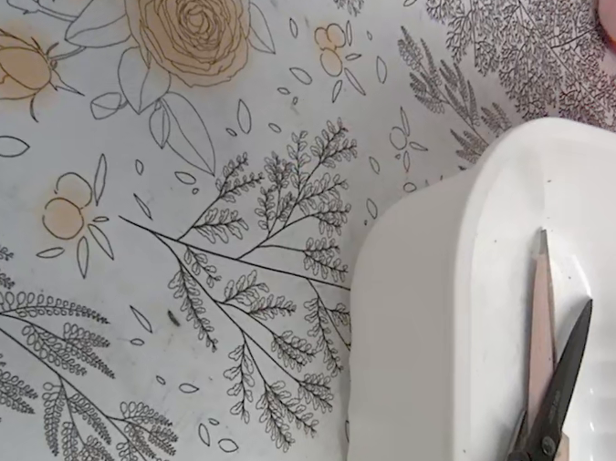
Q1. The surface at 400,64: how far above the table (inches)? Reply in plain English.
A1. Its height is 0.0 inches.

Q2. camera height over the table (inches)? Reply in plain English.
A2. It's 6.6 inches up.

